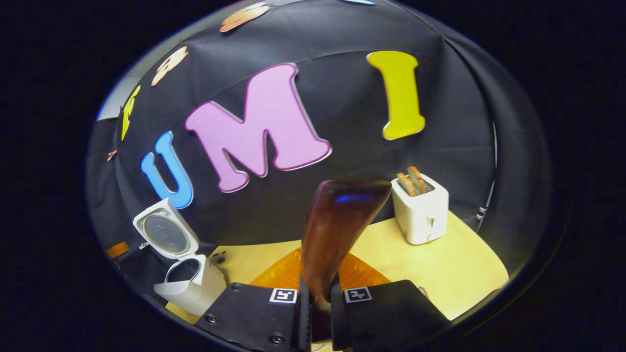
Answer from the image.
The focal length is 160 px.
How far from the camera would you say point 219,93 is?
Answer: Approximately 11.6 inches.
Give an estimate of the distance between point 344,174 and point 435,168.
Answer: Approximately 13.4 inches.
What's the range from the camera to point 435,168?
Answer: Approximately 17.0 inches.
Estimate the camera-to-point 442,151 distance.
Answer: Approximately 15.6 inches.
